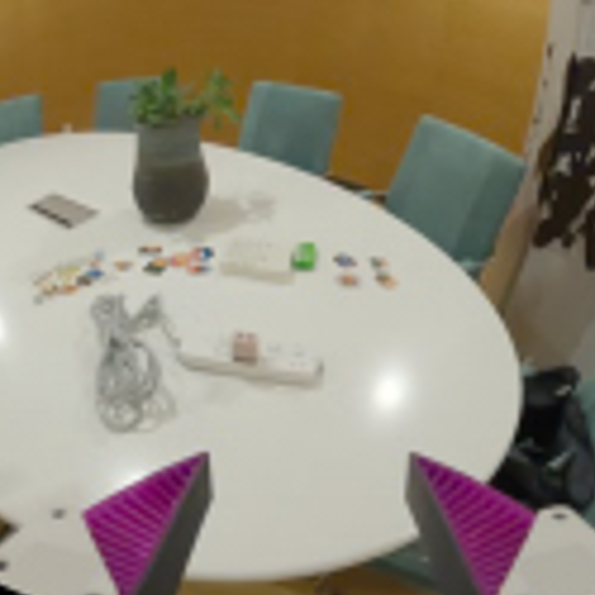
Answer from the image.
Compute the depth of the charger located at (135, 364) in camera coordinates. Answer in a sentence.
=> It's about 0.59 meters away.
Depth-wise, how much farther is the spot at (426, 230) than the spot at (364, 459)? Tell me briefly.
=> Something like 0.90 meters.
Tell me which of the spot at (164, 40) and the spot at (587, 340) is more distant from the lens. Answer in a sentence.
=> I'd go with the spot at (164, 40).
